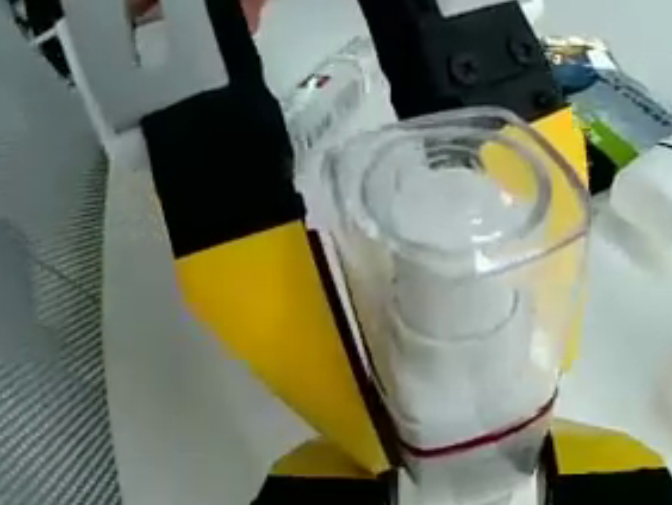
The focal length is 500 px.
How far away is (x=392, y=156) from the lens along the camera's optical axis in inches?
2.37

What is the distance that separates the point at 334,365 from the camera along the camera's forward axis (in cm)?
7.8

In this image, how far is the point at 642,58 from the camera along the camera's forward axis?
0.972 feet

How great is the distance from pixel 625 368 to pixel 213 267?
0.475 ft

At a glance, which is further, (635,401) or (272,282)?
(635,401)

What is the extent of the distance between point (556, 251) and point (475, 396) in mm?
26

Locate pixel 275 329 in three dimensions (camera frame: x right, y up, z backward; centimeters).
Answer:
(-0.9, -1.2, -7.5)

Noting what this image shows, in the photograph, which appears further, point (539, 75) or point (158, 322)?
point (158, 322)

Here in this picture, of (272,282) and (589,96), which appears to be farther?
(589,96)

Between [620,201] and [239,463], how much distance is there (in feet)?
0.599

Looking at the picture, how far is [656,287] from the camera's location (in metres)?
0.168

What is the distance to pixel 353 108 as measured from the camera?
297 mm

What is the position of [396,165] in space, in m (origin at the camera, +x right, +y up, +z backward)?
(0.007, 0.010, -0.060)

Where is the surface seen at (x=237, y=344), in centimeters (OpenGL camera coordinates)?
(-1.6, -1.4, -7.6)

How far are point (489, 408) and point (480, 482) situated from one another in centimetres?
2.9

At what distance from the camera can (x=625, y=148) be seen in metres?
0.225

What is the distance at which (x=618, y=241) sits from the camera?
0.617 feet

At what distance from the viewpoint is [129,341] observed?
0.206 m

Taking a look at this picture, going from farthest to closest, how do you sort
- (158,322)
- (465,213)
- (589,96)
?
(589,96) > (158,322) > (465,213)

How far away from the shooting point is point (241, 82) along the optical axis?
73 millimetres

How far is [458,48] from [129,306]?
0.638 feet

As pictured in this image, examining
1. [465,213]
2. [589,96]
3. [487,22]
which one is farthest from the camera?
[589,96]

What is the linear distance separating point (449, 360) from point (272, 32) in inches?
16.89
